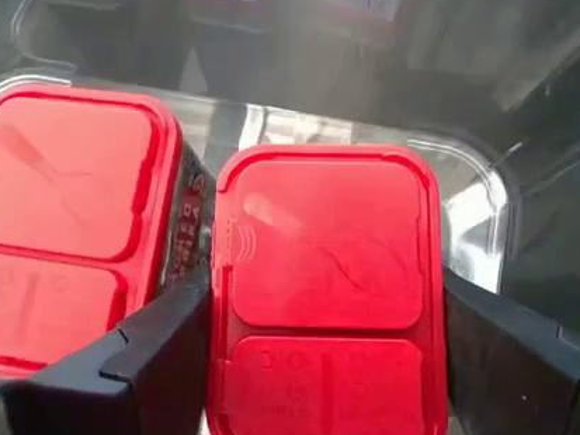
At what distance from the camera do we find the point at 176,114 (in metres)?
0.197

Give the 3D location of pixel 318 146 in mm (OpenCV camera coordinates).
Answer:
(6, -15, 96)

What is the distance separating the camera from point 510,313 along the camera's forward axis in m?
0.080

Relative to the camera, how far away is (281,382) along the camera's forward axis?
0.087 meters

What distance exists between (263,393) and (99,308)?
37mm

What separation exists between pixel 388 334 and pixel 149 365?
0.154 feet

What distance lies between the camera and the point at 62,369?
2.36 inches

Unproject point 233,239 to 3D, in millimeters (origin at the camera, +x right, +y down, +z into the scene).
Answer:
(-11, 4, 92)

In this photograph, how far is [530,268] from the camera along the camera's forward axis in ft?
0.580

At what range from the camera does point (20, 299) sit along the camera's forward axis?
9.2 cm

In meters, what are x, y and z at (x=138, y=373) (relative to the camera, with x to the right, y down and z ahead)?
(-0.020, 0.021, 0.060)

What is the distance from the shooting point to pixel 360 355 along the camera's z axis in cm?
8.7

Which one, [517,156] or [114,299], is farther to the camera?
[517,156]

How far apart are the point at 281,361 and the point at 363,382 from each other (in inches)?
0.62

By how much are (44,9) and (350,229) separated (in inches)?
7.88

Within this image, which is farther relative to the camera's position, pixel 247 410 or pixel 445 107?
pixel 445 107

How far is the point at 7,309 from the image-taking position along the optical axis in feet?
0.301

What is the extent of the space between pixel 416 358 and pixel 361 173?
0.038 m

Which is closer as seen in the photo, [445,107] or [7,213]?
[7,213]

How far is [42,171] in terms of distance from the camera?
0.097 meters

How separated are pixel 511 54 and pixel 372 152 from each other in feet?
0.453
